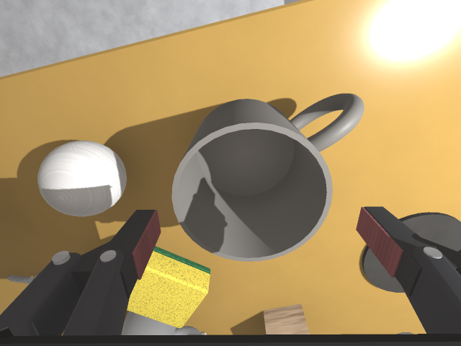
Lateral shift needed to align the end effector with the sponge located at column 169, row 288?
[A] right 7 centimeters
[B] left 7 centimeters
[B]
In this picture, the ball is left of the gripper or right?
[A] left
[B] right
[A]
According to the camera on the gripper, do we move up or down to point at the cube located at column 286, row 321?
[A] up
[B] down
[B]
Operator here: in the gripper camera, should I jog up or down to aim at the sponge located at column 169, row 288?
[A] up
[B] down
[B]
